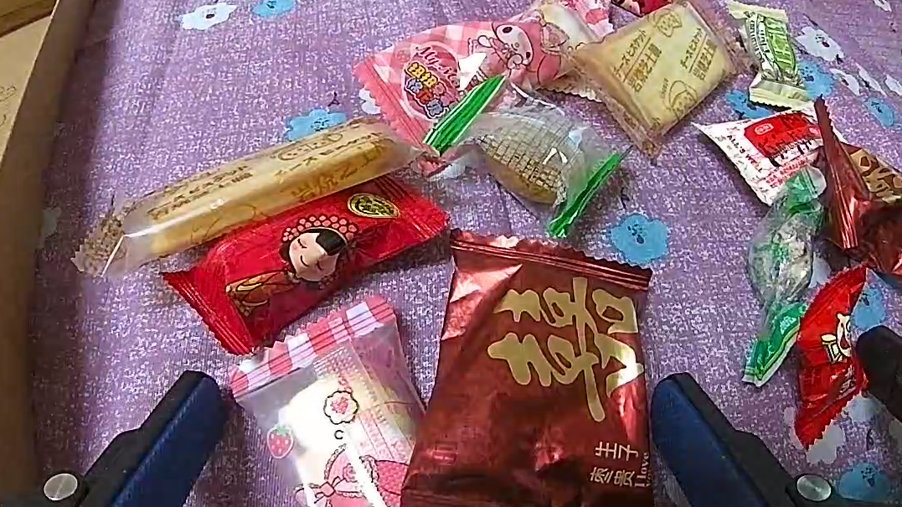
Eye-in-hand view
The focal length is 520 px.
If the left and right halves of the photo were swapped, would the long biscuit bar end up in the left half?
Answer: No.
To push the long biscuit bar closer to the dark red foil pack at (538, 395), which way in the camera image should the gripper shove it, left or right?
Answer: Right.
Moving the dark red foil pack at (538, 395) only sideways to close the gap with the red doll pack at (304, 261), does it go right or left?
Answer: Left.
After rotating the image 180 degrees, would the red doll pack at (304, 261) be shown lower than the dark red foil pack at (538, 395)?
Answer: Yes.
